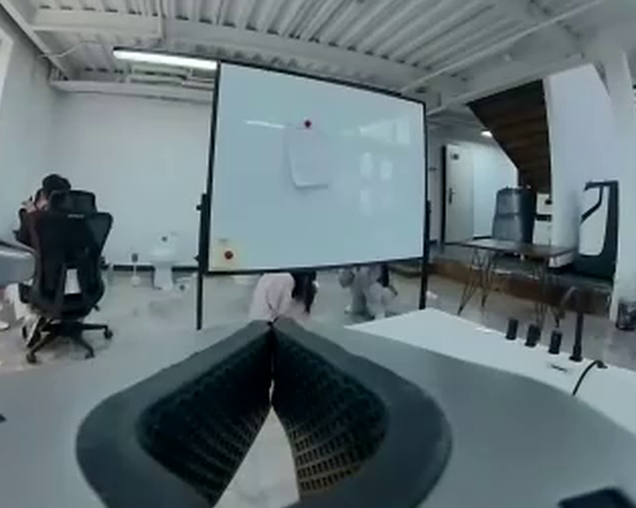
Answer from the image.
closer one (the spot at 306,65, the spot at 535,197): the spot at 306,65
nearer the camera, the spot at 302,294 or the spot at 545,148: the spot at 302,294
the spot at 165,193 observed depth: 3.75 m
